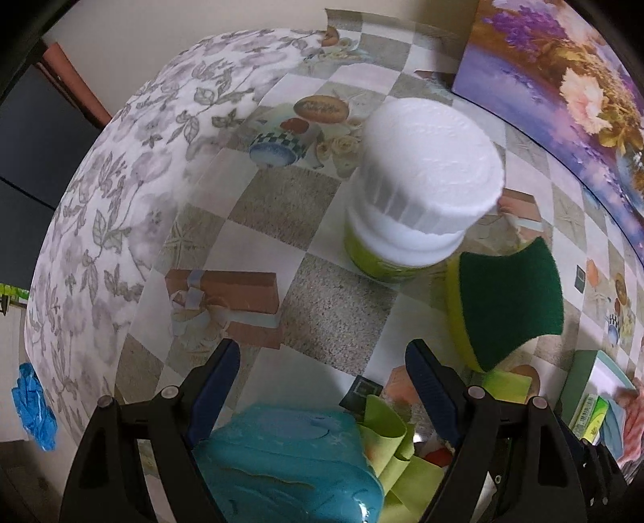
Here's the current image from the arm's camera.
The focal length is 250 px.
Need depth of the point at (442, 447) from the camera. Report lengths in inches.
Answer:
5.2 in.
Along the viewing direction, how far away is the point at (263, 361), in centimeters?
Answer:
15.3 cm.
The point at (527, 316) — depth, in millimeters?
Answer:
119 mm.
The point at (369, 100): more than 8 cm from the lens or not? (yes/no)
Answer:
Yes.
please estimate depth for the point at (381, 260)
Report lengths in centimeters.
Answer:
10.8 cm.
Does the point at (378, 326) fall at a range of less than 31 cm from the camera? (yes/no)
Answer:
Yes.
